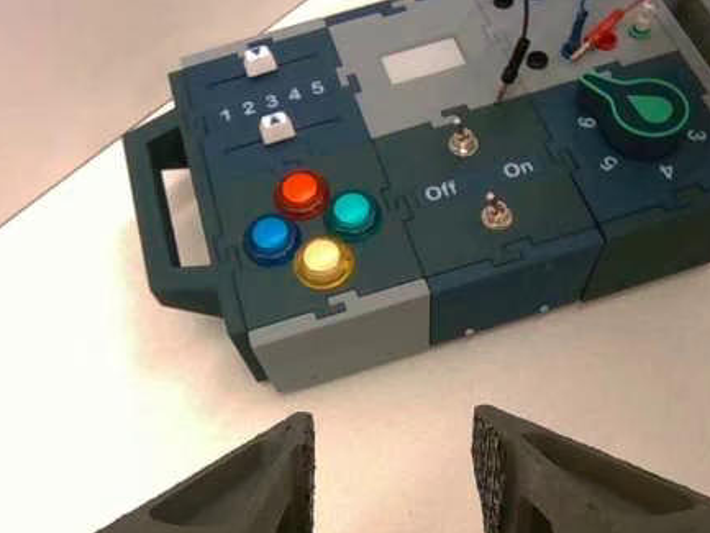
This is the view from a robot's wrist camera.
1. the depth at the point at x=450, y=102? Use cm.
About 44.3 cm.
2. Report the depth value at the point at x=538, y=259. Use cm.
The point at x=538, y=259 sits about 38.7 cm away.
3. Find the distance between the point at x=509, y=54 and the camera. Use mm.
458 mm or so.
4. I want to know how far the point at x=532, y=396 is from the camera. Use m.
0.437 m, roughly.
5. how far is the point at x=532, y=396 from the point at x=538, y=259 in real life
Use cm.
Just about 9.8 cm.
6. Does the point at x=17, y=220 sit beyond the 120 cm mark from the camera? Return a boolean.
False
